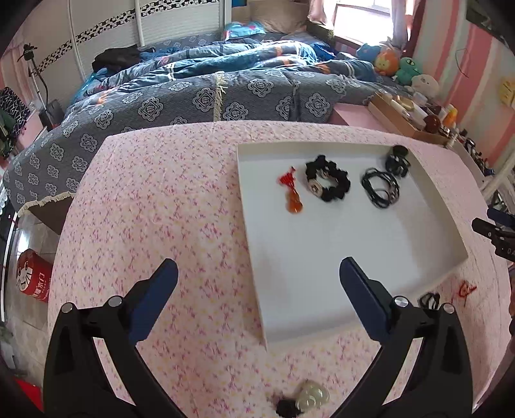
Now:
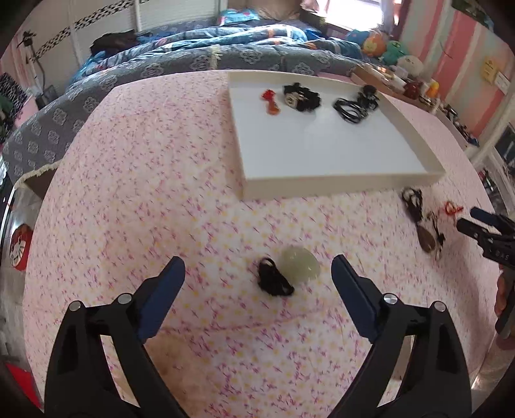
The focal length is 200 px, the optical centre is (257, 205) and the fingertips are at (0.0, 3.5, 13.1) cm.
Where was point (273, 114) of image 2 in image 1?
[294, 213]
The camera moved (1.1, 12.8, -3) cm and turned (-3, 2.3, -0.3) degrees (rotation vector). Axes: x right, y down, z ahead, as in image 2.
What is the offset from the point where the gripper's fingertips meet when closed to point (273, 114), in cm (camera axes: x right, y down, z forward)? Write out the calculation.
Same point in image 1: (294, 213)
Lens distortion: too large to triangulate
Estimated depth ≈ 26.7 cm
Right of the camera ≈ 2.3 cm
Down from the camera ≈ -13.1 cm
From the fingertips = (right, down, depth) - fingertips = (2.3, -13.1, 26.7) - (0.0, 3.5, 13.1) = (2.3, -16.6, 13.6) cm
Between the fingers? no
